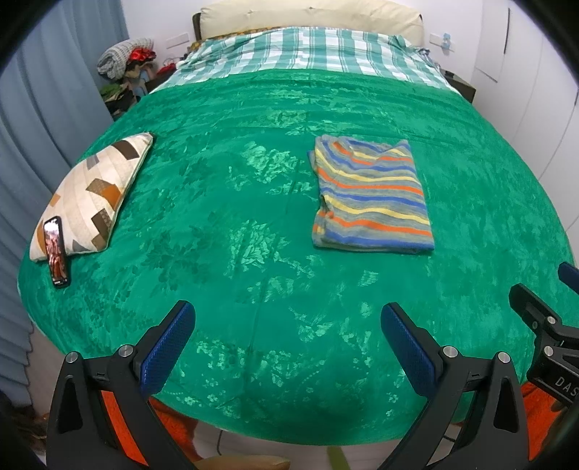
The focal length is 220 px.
Of the small striped garment located at x=372, y=197 and the checked sheet located at x=311, y=50, the one with the larger depth is the checked sheet.
Seen from the camera, the green bedspread located at x=235, y=202 lies at a depth of 14.3 inches.
Of pixel x=282, y=120 and pixel x=153, y=381, the camera is farther from pixel x=282, y=120.
Between pixel x=302, y=147 and pixel x=131, y=243, the nearer to the camera turns out to be pixel x=131, y=243.
Looking through the camera, pixel x=392, y=334 is about 3.8 inches away.
Relative to the camera, pixel x=168, y=117 sits at a depth of 24.9 inches.
The photo places pixel x=248, y=371 at a depth of 8.9 inches.
